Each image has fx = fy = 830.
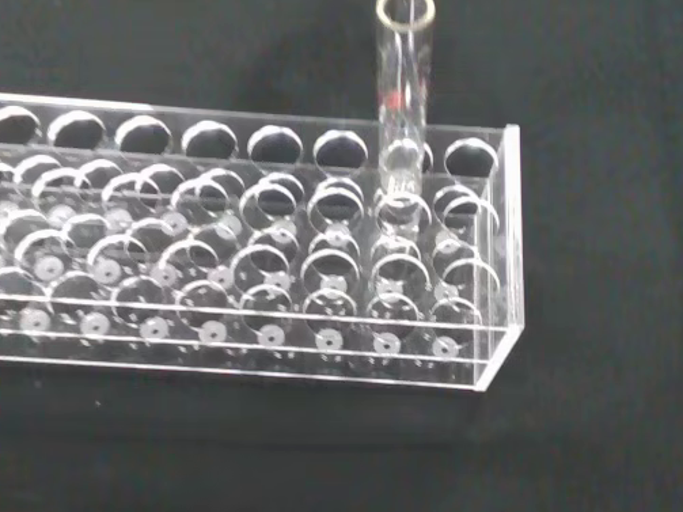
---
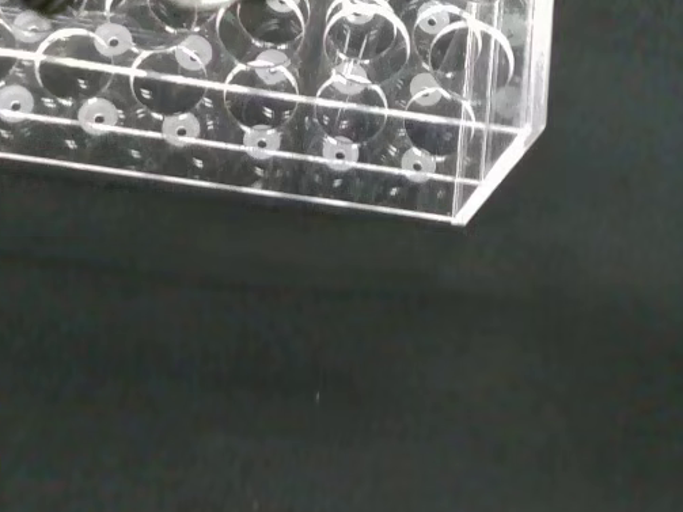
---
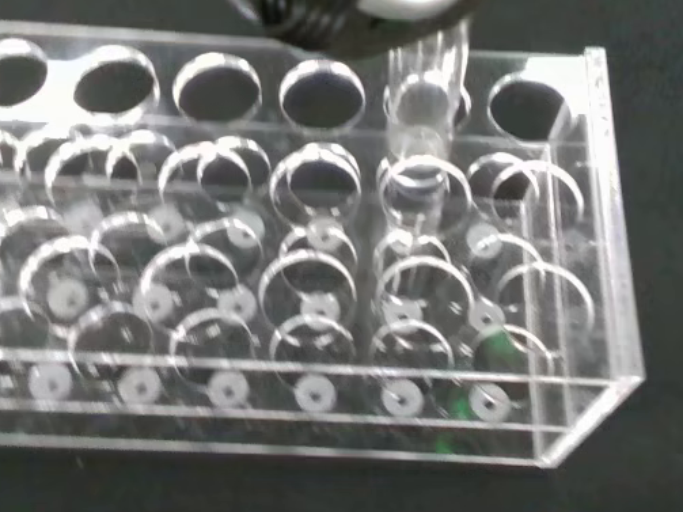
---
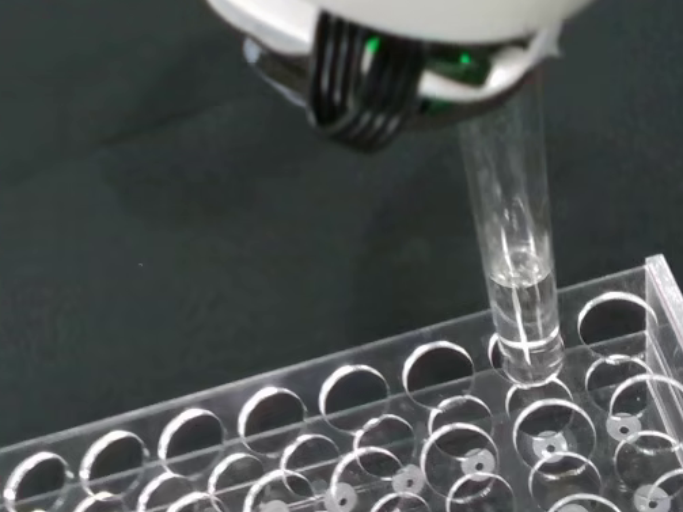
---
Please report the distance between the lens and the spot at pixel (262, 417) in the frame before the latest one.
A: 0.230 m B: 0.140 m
A
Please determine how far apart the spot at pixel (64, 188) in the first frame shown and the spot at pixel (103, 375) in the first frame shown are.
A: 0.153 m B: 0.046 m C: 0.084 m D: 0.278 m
C
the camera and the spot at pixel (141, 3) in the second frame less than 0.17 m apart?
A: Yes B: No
B
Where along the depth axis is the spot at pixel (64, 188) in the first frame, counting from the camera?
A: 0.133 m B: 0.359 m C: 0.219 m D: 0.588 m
B
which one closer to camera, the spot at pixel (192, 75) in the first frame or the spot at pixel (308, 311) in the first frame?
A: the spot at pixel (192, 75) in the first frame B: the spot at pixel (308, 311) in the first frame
B
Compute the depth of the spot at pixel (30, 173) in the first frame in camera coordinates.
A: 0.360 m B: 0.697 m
A
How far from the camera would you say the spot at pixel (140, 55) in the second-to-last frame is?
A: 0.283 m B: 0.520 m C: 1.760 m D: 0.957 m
A
